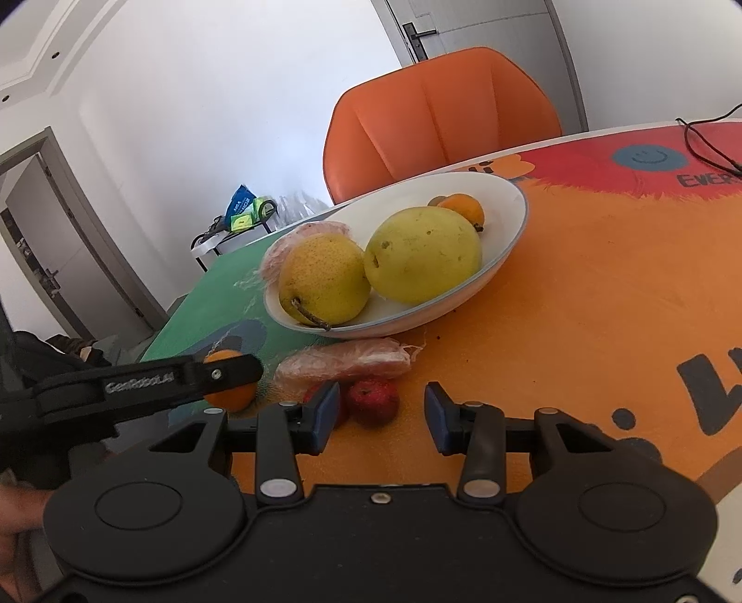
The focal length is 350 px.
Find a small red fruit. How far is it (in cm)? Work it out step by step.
Position in the image: (372, 398)
Edges: (347, 402), (399, 402)
Size in the image = 399 - 347 = 52 px
True size ≈ 2.6 cm
Distance from the camera = focal length × true size / size in the image = 350 × 2.6 / 52 = 17.5 cm
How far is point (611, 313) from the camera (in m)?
0.159
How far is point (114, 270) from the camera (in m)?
2.145
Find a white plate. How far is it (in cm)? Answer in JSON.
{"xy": [361, 210], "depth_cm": 32.5}
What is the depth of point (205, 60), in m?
1.406
